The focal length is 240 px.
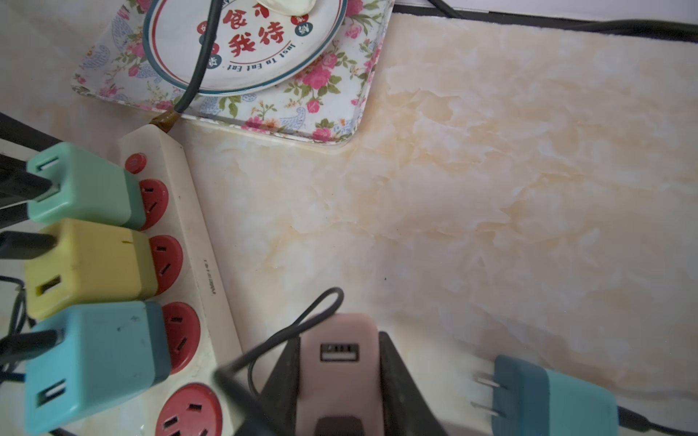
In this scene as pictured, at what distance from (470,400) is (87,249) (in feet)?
0.73

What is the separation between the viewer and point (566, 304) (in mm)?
158

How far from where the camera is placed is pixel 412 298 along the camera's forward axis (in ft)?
0.55

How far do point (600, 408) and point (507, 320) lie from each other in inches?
1.93

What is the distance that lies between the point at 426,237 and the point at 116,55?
0.37 meters

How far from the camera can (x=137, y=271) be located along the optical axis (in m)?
0.14

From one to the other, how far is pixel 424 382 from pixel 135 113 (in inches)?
13.17

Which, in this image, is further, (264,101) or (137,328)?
(264,101)

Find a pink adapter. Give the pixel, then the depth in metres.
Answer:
(339, 328), 0.078 metres

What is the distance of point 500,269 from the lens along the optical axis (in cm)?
16.8

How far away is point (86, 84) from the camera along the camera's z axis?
0.25 meters

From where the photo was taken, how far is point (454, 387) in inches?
5.90

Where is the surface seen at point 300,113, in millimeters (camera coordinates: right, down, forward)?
(-36, -82, 222)

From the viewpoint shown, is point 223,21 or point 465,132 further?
point 223,21

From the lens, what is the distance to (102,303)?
0.373 feet

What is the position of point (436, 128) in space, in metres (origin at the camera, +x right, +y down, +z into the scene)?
(0.082, -0.065, 0.208)

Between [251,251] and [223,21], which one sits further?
[223,21]

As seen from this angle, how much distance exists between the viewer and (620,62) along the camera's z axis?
0.690 feet
